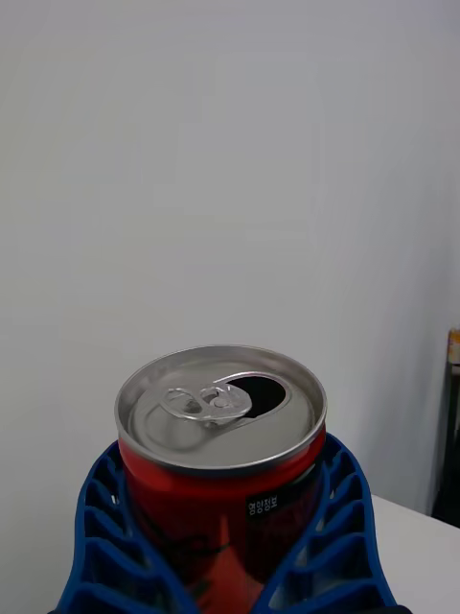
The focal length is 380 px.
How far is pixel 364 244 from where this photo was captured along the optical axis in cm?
55.1

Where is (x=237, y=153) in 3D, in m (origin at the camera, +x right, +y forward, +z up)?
(0.007, 0.301, 0.125)

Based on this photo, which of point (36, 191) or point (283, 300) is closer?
point (36, 191)

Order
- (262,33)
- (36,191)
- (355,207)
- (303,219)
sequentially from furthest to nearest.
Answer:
(355,207)
(303,219)
(262,33)
(36,191)

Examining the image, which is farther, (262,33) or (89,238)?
(262,33)

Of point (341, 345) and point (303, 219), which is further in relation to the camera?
point (341, 345)

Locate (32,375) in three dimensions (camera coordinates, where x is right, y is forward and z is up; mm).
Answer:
(-100, 189, -34)

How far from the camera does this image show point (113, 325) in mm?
225

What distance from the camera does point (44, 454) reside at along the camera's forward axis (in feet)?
0.65

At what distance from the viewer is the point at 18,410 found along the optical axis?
18.5cm

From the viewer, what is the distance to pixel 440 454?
140.1 centimetres

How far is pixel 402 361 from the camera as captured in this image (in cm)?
80.9

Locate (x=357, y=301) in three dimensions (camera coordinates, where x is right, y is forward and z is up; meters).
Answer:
(0.190, 0.553, 0.011)

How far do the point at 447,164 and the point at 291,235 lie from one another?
79.7 centimetres

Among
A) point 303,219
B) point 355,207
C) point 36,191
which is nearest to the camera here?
point 36,191

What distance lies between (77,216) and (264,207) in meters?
0.18

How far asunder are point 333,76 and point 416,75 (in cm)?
35.8

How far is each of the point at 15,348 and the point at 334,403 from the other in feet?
1.42

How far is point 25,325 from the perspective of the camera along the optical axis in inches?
7.28

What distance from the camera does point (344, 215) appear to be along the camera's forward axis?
0.48m

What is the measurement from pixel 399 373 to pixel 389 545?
0.36 metres

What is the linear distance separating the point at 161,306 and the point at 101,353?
53mm

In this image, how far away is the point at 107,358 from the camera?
224 mm
